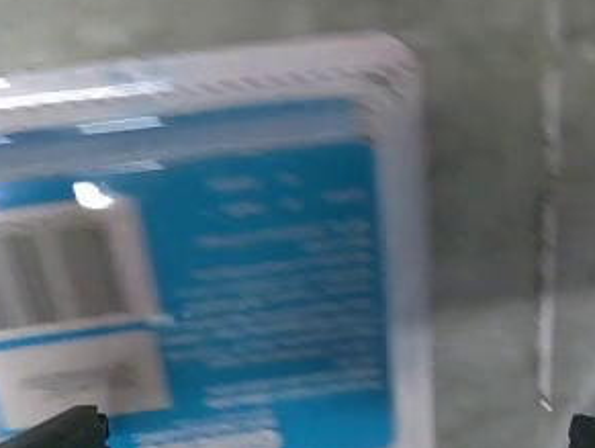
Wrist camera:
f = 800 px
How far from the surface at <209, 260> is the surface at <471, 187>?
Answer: about 6.0 centimetres
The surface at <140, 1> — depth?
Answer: about 15.2 centimetres
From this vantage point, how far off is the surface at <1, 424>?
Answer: about 15.7 centimetres
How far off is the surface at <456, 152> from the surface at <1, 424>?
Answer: about 10.6 centimetres
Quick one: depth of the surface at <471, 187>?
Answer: about 17.1 centimetres
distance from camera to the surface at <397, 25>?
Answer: about 15.7 centimetres
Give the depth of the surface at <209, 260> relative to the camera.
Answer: about 14.7 centimetres
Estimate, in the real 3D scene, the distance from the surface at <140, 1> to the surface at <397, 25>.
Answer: about 4.7 centimetres
